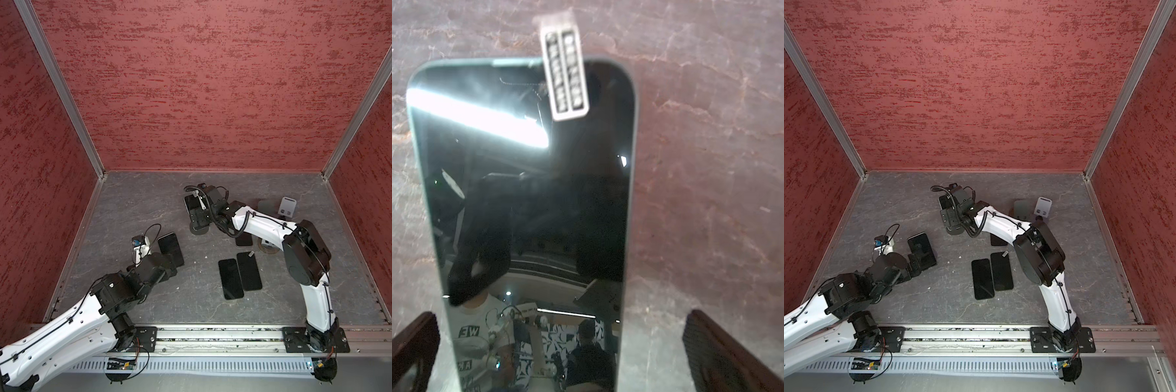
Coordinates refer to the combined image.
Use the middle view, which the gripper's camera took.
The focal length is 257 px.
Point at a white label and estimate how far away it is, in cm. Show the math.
Position in the image: (564, 74)
Endpoints: (543, 69), (583, 62)
Size in pixels = sqrt((583 - 543)^2 + (69 - 62)^2) = 41 px
Physical size ≈ 1.1 cm
Depth = focal length * physical size / size in pixels = 257 * 1.1 / 41 = 6.9 cm
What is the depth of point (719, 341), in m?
0.08
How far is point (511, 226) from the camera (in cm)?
9.0
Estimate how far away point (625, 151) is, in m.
0.08
